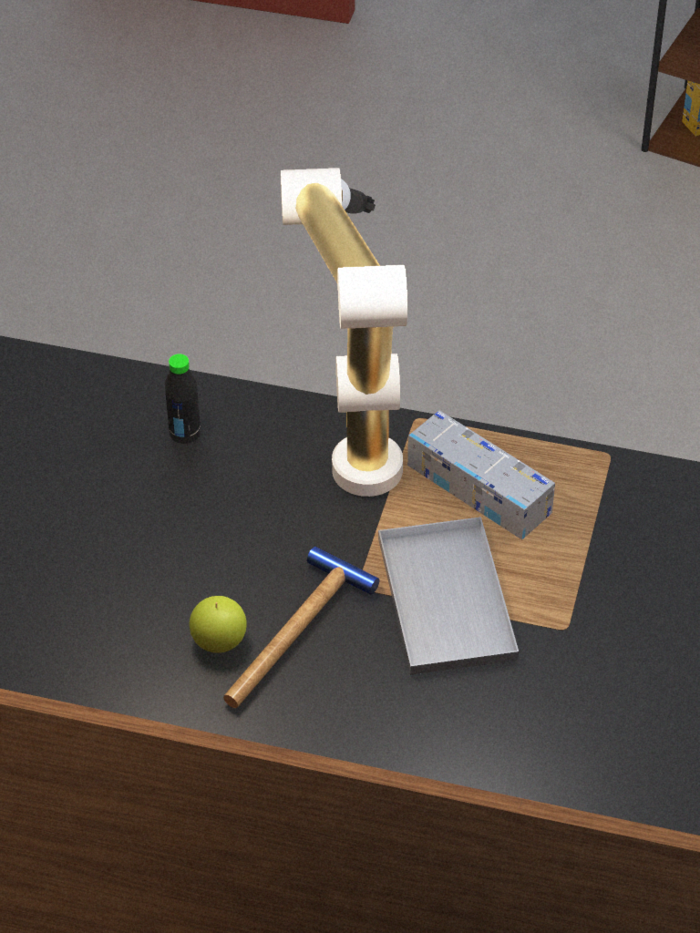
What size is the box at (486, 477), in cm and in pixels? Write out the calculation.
Physical size ≈ 23.8 cm
Edge pixels: (415, 431), (547, 517)
Apparent size = sqrt((547 - 415)^2 + (517 - 431)^2) = 158 px
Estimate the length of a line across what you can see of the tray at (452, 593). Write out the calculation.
Physical size ≈ 15.8 cm
Edge pixels: (395, 607), (499, 583)
Apparent size = sqrt((499 - 395)^2 + (607 - 583)^2) = 107 px
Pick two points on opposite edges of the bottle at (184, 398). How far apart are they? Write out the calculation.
Physical size ≈ 4.7 cm
Edge pixels: (166, 400), (197, 397)
Apparent size = sqrt((197 - 166)^2 + (400 - 397)^2) = 31 px
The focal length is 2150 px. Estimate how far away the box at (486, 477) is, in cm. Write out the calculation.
Depth = focal length * physical size / apparent size = 2150 * 23.8 / 158 = 323.9 cm
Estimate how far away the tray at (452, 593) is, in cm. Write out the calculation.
Depth = focal length * physical size / apparent size = 2150 * 15.8 / 107 = 317.5 cm
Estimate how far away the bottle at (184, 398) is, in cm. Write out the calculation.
Depth = focal length * physical size / apparent size = 2150 * 4.7 / 31 = 326.0 cm
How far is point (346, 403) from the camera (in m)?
3.12
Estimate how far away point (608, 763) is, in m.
2.92
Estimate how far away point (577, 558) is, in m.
3.17
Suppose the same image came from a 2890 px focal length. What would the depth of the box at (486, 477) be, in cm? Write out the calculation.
Depth = focal length * physical size / apparent size = 2890 * 23.8 / 158 = 435.3 cm
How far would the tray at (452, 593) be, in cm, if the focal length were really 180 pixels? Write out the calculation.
Depth = focal length * physical size / apparent size = 180 * 15.8 / 107 = 26.6 cm
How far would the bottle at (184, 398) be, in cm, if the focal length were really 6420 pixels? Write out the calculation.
Depth = focal length * physical size / apparent size = 6420 * 4.7 / 31 = 973.4 cm
